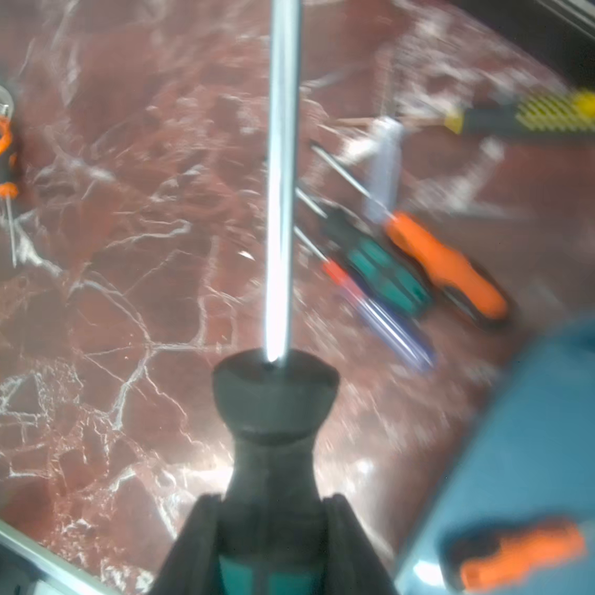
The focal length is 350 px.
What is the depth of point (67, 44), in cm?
39.2
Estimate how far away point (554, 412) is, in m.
0.234
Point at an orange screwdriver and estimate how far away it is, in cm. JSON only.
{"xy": [460, 280], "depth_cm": 23.4}
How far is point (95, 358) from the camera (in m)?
0.341
